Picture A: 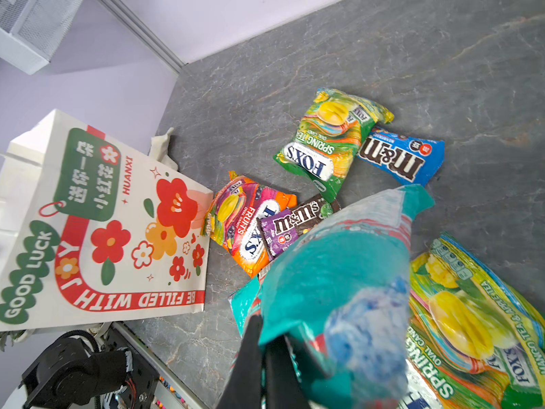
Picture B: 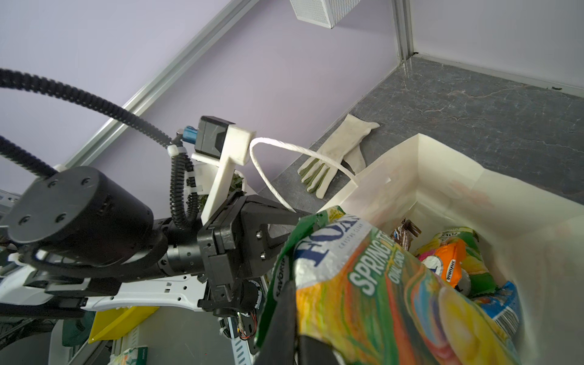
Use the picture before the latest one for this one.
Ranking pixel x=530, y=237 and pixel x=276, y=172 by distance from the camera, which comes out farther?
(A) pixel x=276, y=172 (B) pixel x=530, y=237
(A) pixel x=276, y=172
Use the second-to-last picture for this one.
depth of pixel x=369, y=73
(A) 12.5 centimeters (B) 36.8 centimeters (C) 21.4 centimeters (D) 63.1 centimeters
(B) 36.8 centimeters
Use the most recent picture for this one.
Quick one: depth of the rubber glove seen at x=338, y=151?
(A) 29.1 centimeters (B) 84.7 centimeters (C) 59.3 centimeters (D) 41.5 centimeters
(C) 59.3 centimeters
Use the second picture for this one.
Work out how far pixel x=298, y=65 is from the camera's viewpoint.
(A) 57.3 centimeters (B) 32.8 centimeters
(A) 57.3 centimeters
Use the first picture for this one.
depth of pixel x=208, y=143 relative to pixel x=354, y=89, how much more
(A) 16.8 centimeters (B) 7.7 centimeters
(A) 16.8 centimeters
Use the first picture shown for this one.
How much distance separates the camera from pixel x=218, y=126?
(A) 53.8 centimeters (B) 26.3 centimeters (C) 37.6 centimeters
(A) 53.8 centimeters
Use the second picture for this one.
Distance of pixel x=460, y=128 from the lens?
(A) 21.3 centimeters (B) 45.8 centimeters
(B) 45.8 centimeters
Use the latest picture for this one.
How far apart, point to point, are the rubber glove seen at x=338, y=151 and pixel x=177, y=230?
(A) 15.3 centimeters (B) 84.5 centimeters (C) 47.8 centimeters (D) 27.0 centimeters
(C) 47.8 centimeters
